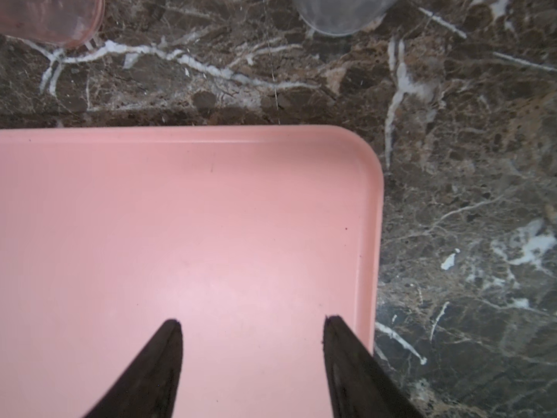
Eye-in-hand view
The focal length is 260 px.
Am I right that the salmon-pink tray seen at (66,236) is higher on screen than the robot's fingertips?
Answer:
Yes
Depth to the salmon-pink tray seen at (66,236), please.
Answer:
203 millimeters
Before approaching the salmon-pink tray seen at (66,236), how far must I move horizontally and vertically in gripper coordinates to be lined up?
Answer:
Left by 144 millimeters; down by 38 millimeters
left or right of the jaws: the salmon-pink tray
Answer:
Left
